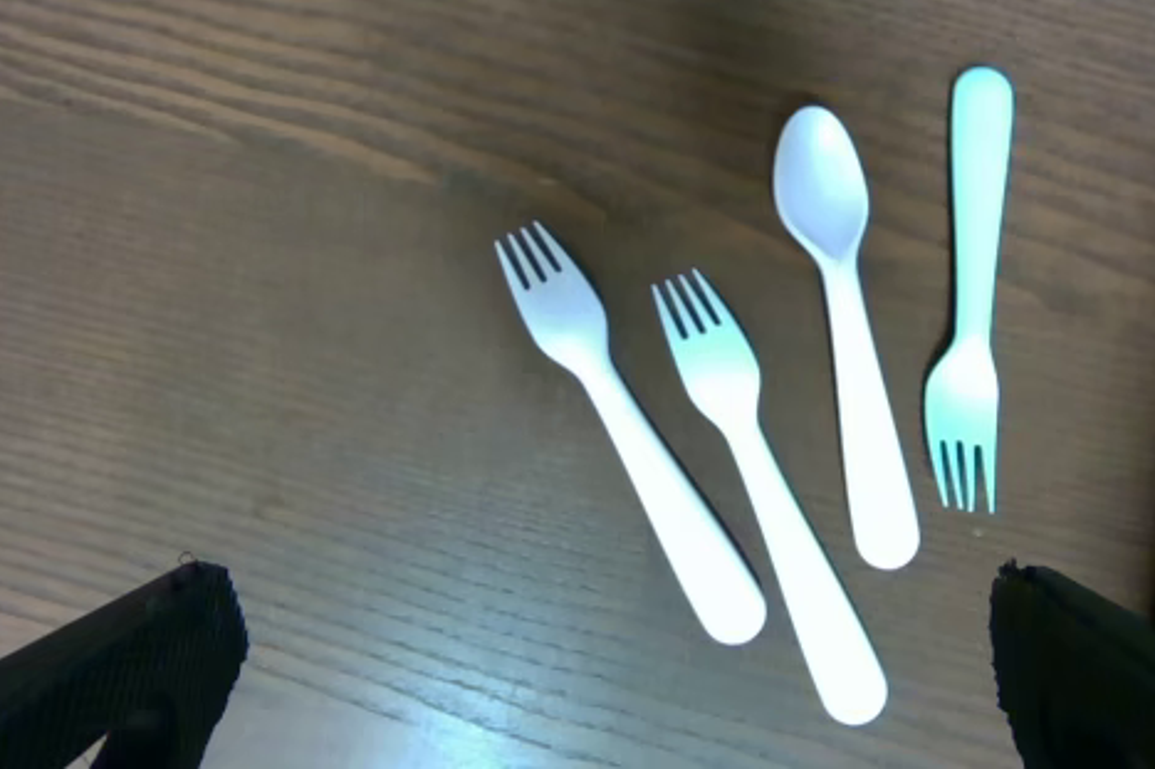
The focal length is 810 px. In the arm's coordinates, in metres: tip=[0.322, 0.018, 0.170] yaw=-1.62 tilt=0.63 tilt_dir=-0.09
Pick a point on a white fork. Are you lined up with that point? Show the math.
White fork: pixel (960, 386)
Spot straight below the gripper: (581, 515)
Offset right in the image ~ 0.131 m
Offset up in the image ~ 0.045 m
Image right, in the arm's axes = (cos(yaw), sin(yaw)) = (cos(-1.62), sin(-1.62)) = (-0.049, -0.999)
Image up, in the arm's axes = (-sin(yaw), cos(yaw)) = (0.999, -0.049)
Move = offset right * image right + offset up * image up = 0.131 * (-0.049, -0.999) + 0.045 * (0.999, -0.049) = (0.039, -0.133) m
Goal = tip + move = (0.322, 0.018) + (0.039, -0.133) = (0.361, -0.115) m
Length of the move = sqrt(0.039**2 + (-0.133)**2) = 0.139 m
Lined up (within 0.02 m)? 0.139 >= 0.02, so no
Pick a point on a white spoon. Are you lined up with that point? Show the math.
White spoon: pixel (824, 199)
Spot straight below the gripper: (581, 515)
Offset right in the image ~ 0.086 m
Offset up in the image ~ 0.112 m
Image right, in the arm's axes = (cos(yaw), sin(yaw)) = (cos(-1.62), sin(-1.62)) = (-0.049, -0.999)
Image up, in the arm's axes = (-sin(yaw), cos(yaw)) = (0.999, -0.049)
Move = offset right * image right + offset up * image up = 0.086 * (-0.049, -0.999) + 0.112 * (0.999, -0.049) = (0.108, -0.091) m
Goal = tip + move = (0.322, 0.018) + (0.108, -0.091) = (0.430, -0.073) m
Length of the move = sqrt(0.108**2 + (-0.091)**2) = 0.141 m
Lined up (within 0.02 m)? 0.141 >= 0.02, so no
